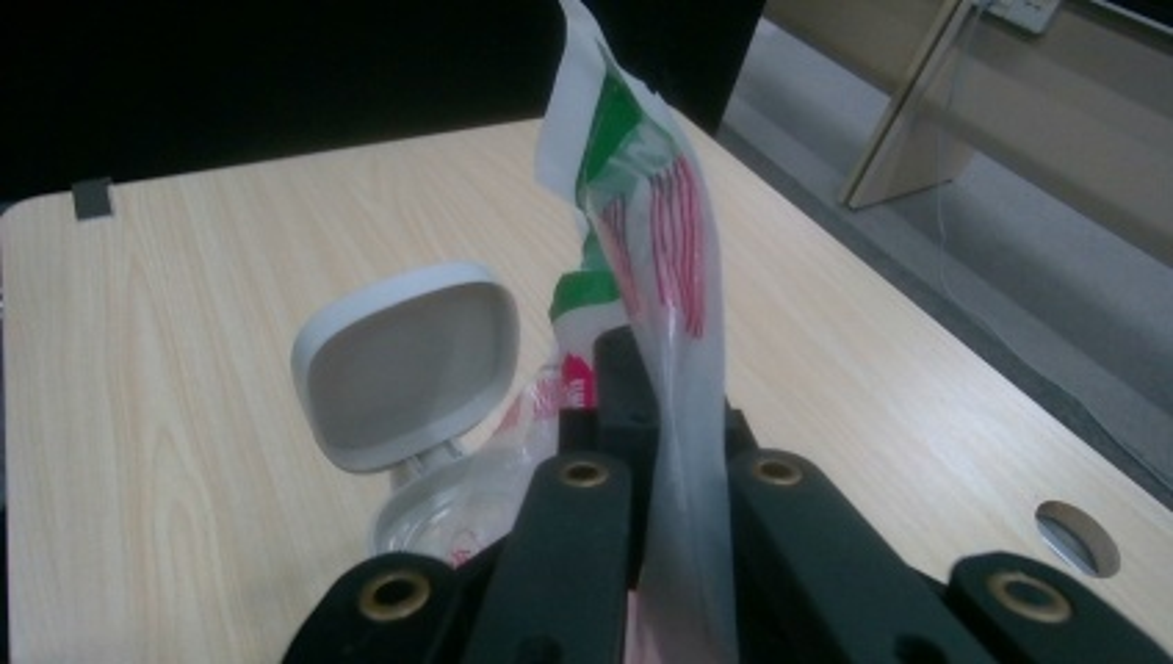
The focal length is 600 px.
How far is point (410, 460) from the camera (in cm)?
22.1
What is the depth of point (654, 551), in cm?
7.6
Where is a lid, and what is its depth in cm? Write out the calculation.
Pixel: (405, 352)
Endpoints: (303, 409), (516, 316)
Size in pixels = √((516 − 303)² + (409 − 316)²) = 232 px
Real size ≈ 7.4 cm
Depth = focal length × real size ÷ size in pixels = 600 × 7.4 ÷ 232 = 19.1 cm
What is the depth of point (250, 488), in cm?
30.8
